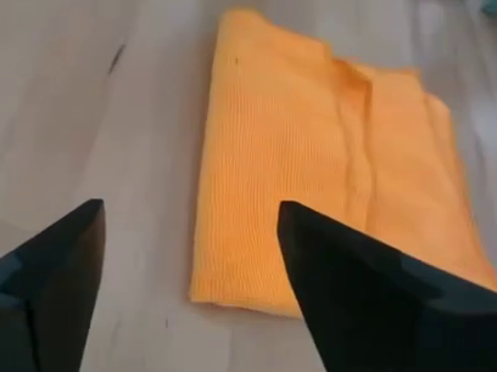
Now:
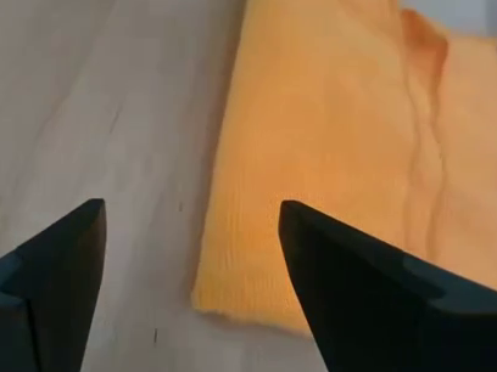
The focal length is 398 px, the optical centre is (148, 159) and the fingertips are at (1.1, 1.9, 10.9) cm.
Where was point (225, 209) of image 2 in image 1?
[209, 225]
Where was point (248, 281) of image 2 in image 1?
[234, 276]
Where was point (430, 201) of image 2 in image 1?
[365, 205]
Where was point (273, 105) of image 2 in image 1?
[237, 148]
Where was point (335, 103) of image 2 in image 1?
[283, 142]
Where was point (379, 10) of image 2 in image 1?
[316, 64]
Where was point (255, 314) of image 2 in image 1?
[242, 302]
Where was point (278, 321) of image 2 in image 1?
[262, 307]
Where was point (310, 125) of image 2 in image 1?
[265, 160]
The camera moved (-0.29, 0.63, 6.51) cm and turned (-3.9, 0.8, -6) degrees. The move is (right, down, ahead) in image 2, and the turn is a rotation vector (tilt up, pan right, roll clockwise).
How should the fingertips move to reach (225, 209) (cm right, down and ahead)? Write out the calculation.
Match in image 1: (209, 225)
Lens distortion: small
With the camera's turn undone = (209, 225) rotated by (3.9, -0.8, 6) degrees = (197, 203)
Disparity in x = 197 − 225 = -28 px
Pixels from centre = 197 − 148 = 49 px
Depth = (focal length × move right − pixels from centre × move ahead) ÷ disparity = (398 × (-0.29) − 49 × 6.51) ÷ (-28) = (-115.42 − 318.99) ÷ (-28) = -434.41 ÷ (-28) = 15.5 cm
Right of the camera = (x − centre x) × depth ÷ focal length = (225 − 148) × 15.5 ÷ 398 = 3.0 cm
Down from the camera = (y − centre y) × depth ÷ focal length = (209 − 159) × 15.5 ÷ 398 = 1.9 cm
From the fingertips = (right, down, depth) − fingertips = (3.0, 1.9, 15.5) − (1.1, 1.9, 10.9) = (1.9, 0.0, 4.6) cm
Between the fingers? no
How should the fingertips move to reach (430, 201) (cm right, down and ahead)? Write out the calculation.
Match in image 1: (365, 205)
Lens distortion: small
With the camera's turn undone = (365, 205) rotated by (3.9, -0.8, 6) degrees = (352, 199)
Disparity in x = 352 − 430 = -78 px
Pixels from centre = 352 − 148 = 204 px
Depth = (focal length × move right − pixels from centre × move ahead) ÷ disparity = (398 × (-0.29) − 204 × 6.51) ÷ (-78) = (-115.42 − 1328.04) ÷ (-78) = -1443.46 ÷ (-78) = 18.5 cm
Right of the camera ≈ 13.3 cm
Down from the camera ≈ 2.0 cm
From the fingertips = (right, down, depth) − fingertips = (13.3, 2.0, 18.5) − (1.1, 1.9, 10.9) = (12.2, 0.1, 7.6) cm
Between the fingers? no
